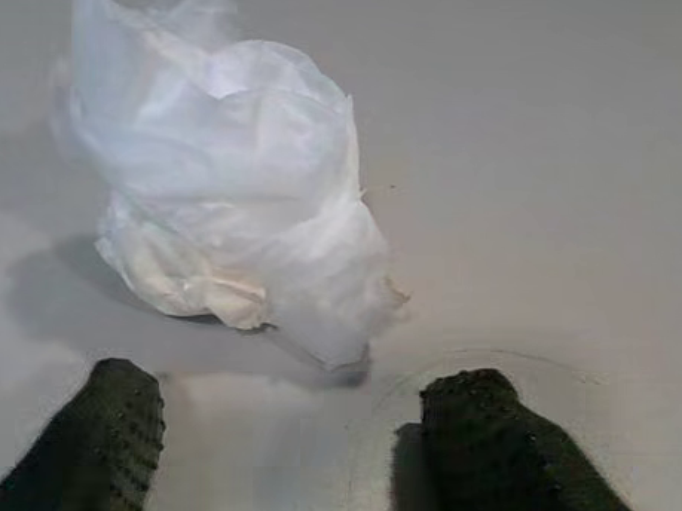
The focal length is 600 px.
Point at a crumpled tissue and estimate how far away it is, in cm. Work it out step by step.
Position in the image: (225, 186)
Edges: (105, 214), (357, 146)
Span in pixels = √((357 − 105)² + (214 − 146)²) = 261 px
Physical span ≈ 4.3 cm
Depth = focal length × physical span / span in pixels = 600 × 4.3 / 261 = 9.9 cm
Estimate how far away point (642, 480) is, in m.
0.098
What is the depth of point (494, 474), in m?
0.076
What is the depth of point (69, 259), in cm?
12.4
